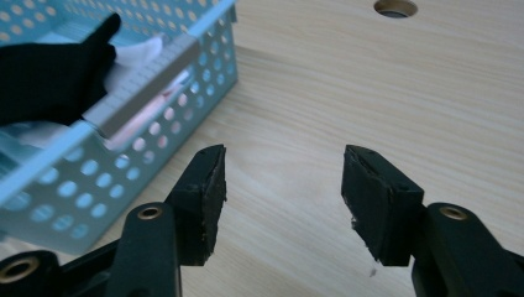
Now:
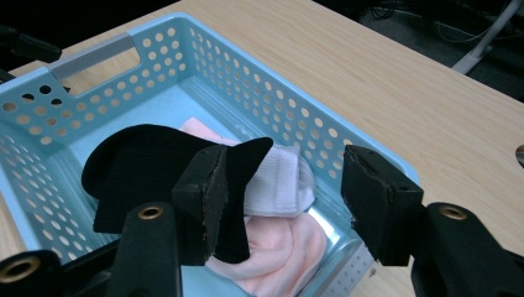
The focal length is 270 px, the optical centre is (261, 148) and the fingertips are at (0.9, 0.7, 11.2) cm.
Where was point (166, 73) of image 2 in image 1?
[32, 18]
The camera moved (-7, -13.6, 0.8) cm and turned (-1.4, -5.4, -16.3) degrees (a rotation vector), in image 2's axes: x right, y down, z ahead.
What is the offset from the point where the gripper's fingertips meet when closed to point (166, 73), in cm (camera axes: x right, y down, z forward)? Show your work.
Same point in image 1: (32, 18)
Lens distortion: small
Without the rotation = (32, 18) rotated by (1.4, 5.4, 16.3) degrees = (112, -34)
Disparity in y = -34 - 73 = -107 px
Pixels from centre = -34 - 148 = -182 px
Depth = (focal length * move down - pixels from centre * move ahead) / disparity = (270 * (-13.6) - (-182) * 0.8) / (-107) = (-3672 - (-145.6)) / (-107) = -3526.4 / (-107) = 33.0 cm
Right of the camera = (x - centre x) * depth / focal length = (166 - 261) * 33.0 / 270 = -11.6 cm
Down from the camera = (y - centre y) * depth / focal length = (73 - 148) * 33.0 / 270 = -9.2 cm
Offset = (right, down, depth) - fingertips = (-11.6, -9.2, 33.0) - (0.9, 0.7, 11.2) = (-12.5, -9.9, 21.8) cm
Would closing now pinch that exact spot? no
